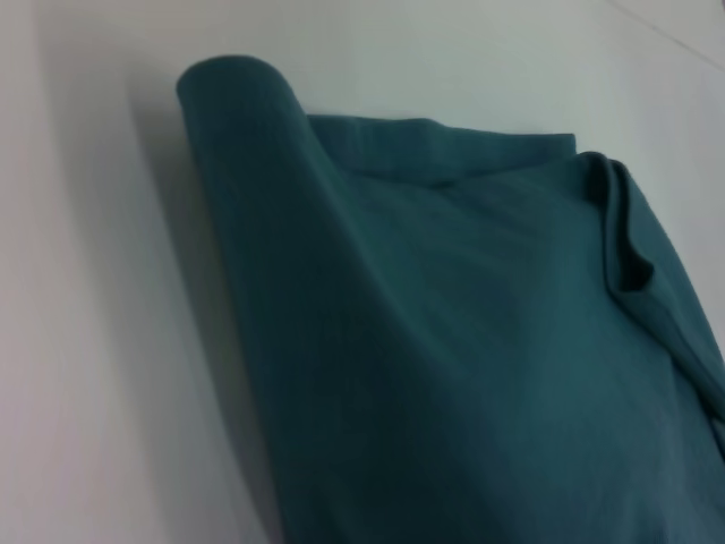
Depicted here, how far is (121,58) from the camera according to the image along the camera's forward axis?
0.646 ft

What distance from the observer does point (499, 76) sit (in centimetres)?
34.2

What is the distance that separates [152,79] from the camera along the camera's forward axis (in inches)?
7.94

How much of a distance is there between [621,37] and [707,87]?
14.8 cm

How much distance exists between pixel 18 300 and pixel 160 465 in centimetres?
5.1

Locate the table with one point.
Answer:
(78, 340)

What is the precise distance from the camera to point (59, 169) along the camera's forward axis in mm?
175

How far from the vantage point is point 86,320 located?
0.168 m

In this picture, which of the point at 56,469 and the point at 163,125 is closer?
the point at 56,469

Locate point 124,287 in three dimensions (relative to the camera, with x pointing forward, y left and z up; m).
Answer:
(0.177, 0.059, -0.003)

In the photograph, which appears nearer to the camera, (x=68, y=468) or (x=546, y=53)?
(x=68, y=468)

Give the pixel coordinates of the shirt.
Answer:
(453,340)

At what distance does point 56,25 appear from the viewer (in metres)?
0.186

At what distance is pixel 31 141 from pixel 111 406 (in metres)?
0.068

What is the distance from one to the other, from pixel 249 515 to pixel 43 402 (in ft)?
0.193

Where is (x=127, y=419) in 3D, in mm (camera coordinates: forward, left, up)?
(167, 55, -34)

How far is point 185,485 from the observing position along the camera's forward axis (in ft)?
0.558

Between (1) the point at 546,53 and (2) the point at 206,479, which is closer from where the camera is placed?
(2) the point at 206,479

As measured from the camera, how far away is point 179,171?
19.8cm
